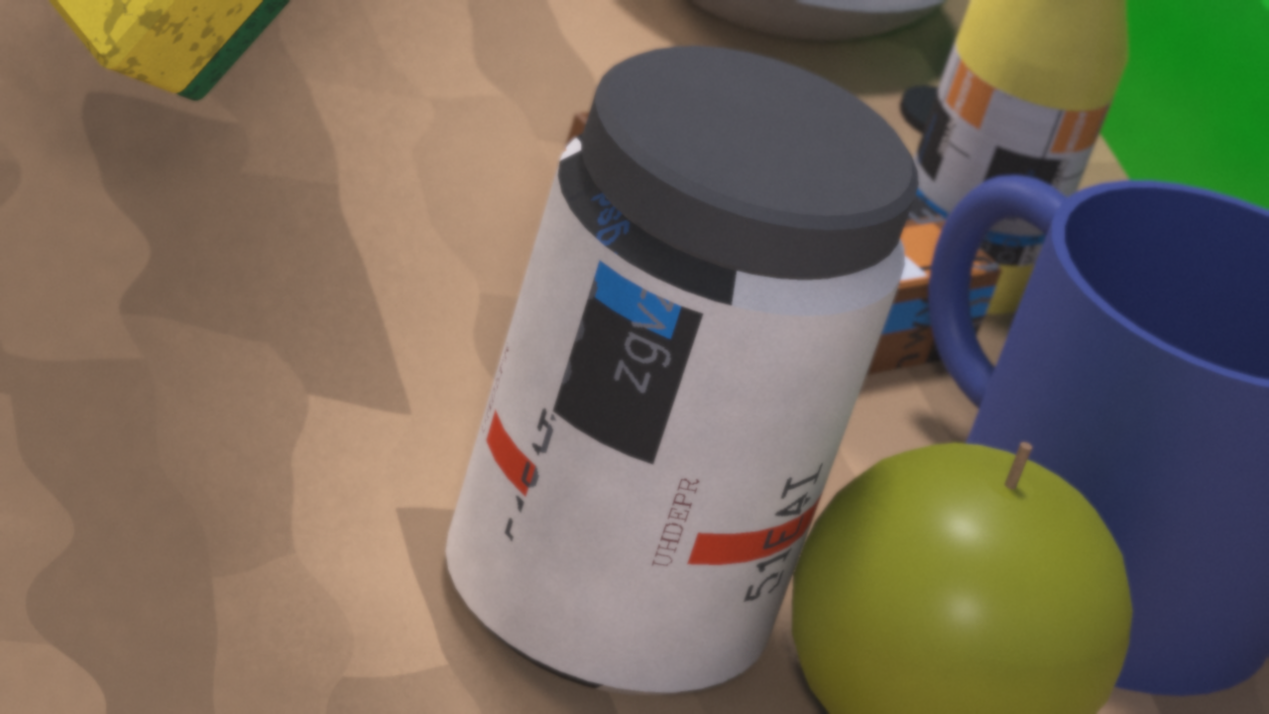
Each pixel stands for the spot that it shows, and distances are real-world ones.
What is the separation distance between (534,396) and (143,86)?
0.23m

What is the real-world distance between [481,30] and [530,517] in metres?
0.28

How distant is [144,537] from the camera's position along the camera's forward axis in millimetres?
723

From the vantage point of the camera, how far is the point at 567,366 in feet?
2.25

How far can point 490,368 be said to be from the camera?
0.81m

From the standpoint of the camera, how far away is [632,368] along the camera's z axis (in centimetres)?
67.5

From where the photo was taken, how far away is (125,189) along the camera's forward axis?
32.87 inches

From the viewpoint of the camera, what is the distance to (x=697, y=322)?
0.67m

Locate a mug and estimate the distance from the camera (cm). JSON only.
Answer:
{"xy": [1137, 399], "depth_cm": 73.8}

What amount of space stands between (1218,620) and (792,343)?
15.0 cm

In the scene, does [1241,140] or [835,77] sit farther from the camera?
[835,77]

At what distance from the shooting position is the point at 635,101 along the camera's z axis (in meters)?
0.68

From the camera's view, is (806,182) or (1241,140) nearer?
(806,182)

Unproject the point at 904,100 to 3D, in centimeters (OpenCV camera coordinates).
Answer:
(7.7, -7.3, 98.0)

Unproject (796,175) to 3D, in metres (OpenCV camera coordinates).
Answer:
(0.031, -0.035, 0.672)

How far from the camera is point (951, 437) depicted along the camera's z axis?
2.762 feet

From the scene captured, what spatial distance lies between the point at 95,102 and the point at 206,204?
0.05m
